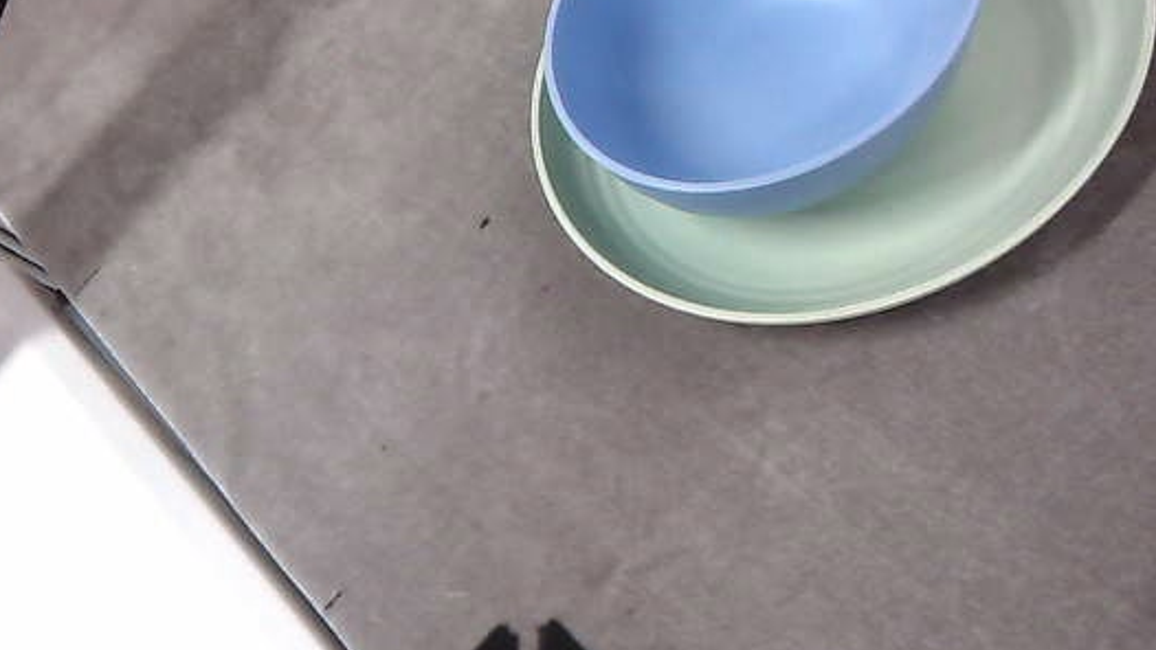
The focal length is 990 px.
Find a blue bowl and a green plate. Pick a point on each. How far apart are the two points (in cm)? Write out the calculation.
Blue bowl: at (752, 49), depth ≈ 36.4 cm
Green plate: at (1049, 80), depth ≈ 31.2 cm
Offset across the image ≈ 8.6 cm
Depth offset = 36.4 - 31.2 = 5.2 cm
Straight-line distance = √(offset across the image² + depth offset²) = √(8.6² + 5.2²) = 10.0 cm
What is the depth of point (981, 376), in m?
0.301
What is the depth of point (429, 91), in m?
0.431
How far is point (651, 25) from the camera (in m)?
0.365
